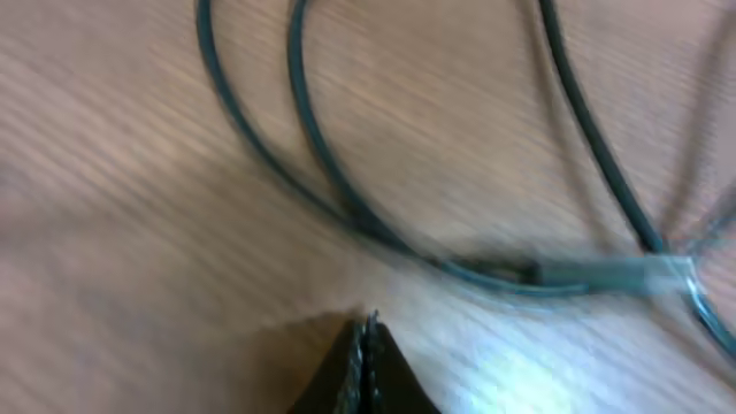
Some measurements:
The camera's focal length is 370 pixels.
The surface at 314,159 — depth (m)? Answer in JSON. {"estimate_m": 0.116}
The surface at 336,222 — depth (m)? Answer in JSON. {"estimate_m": 0.111}
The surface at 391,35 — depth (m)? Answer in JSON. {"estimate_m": 0.132}
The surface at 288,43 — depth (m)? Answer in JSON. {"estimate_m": 0.126}
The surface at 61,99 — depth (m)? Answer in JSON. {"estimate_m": 0.120}
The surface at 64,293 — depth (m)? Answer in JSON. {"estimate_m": 0.102}
